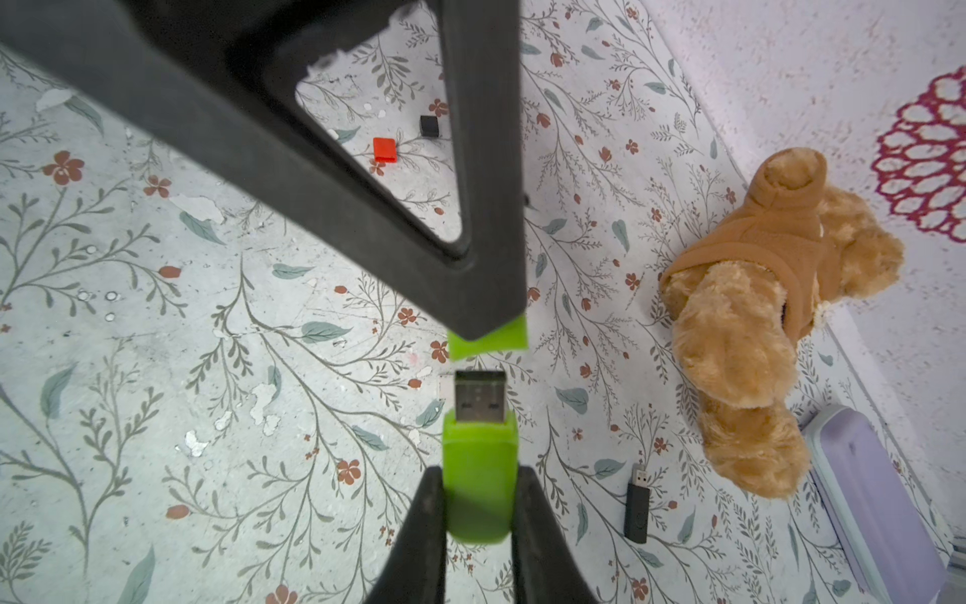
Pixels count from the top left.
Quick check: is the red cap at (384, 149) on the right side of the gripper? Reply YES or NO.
NO
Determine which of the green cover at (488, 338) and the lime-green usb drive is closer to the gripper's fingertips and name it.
lime-green usb drive
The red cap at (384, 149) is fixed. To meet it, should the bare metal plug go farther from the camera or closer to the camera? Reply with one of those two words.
farther
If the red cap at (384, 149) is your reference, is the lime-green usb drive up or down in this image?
down
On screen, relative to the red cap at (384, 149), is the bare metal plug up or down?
down
